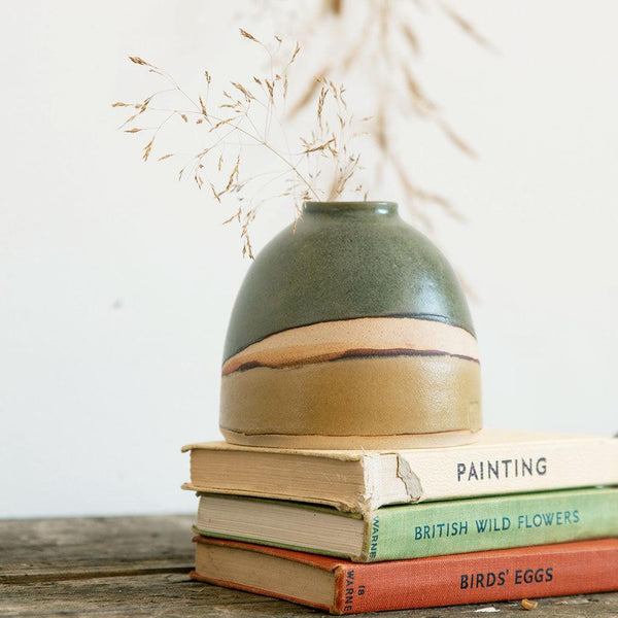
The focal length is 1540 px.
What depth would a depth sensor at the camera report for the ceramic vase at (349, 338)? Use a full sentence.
From the viewpoint of this photo, the ceramic vase at (349, 338) is 0.472 meters away.

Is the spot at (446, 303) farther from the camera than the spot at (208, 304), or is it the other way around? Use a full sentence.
In this photo, of the spot at (446, 303) and the spot at (208, 304), the more distant one is the spot at (208, 304).

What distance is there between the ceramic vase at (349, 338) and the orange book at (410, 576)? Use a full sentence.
A string stretched from the ceramic vase at (349, 338) to the orange book at (410, 576) would measure 0.075 meters.

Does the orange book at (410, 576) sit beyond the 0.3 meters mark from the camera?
yes

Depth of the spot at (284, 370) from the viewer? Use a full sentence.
The distance between the lens and the spot at (284, 370) is 0.476 meters.

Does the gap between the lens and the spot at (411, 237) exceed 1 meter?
no

